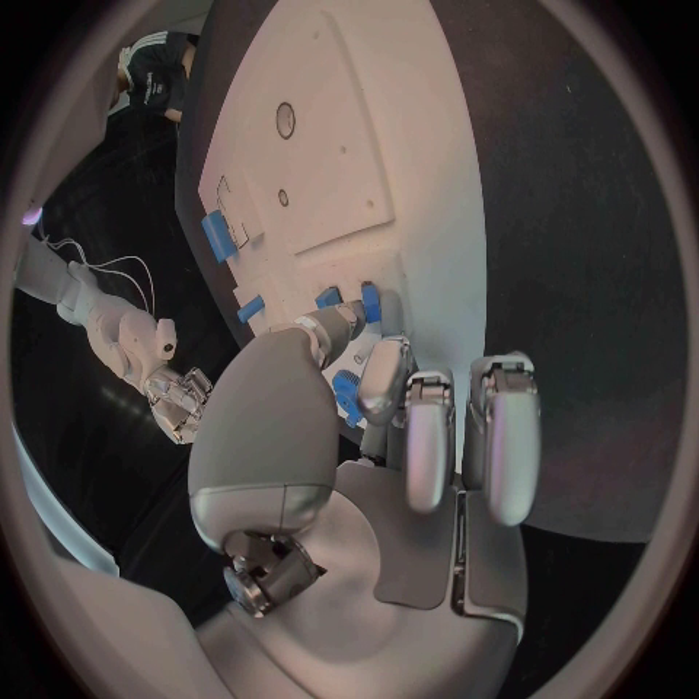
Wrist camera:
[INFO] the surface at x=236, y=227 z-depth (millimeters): 188
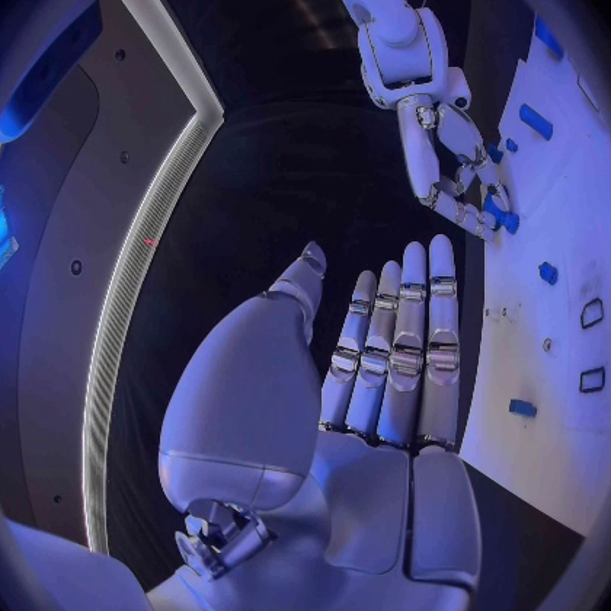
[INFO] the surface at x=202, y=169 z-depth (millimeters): 1136
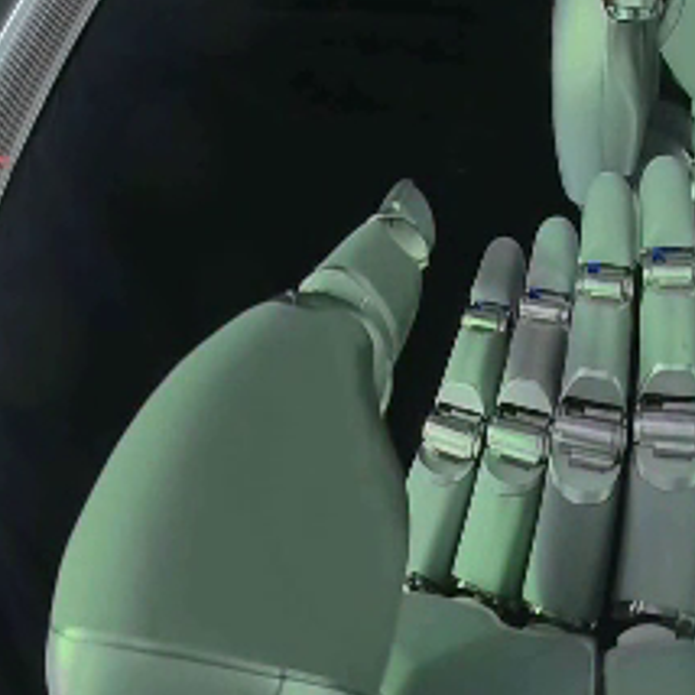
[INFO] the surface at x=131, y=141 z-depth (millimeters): 900
